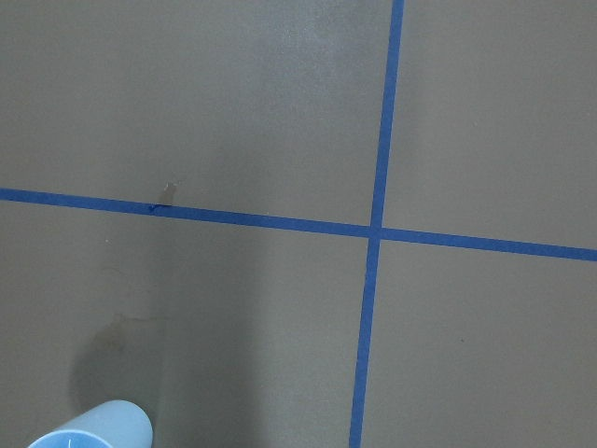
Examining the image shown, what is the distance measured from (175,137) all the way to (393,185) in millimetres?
192

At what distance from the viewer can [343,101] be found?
1.231ft

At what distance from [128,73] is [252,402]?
0.989 feet

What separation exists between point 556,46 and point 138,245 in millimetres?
408

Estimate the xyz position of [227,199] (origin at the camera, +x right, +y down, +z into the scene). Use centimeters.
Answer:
(-6.1, -2.0, 37.0)

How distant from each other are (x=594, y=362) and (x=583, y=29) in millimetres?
296

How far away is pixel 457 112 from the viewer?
0.378 metres

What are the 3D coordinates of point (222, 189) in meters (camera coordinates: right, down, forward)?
(-0.065, -0.029, 0.370)

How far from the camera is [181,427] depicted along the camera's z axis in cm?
36.2

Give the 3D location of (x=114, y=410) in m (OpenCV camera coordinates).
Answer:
(-0.143, 0.145, 0.333)

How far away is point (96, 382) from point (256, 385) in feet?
0.440

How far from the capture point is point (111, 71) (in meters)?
0.370

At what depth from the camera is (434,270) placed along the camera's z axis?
37.3 cm

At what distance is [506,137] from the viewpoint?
0.378 meters

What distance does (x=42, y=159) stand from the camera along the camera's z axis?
1.201 ft

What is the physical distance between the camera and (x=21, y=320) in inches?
14.23

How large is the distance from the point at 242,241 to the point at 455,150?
201 mm

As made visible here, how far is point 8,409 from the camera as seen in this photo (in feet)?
1.177
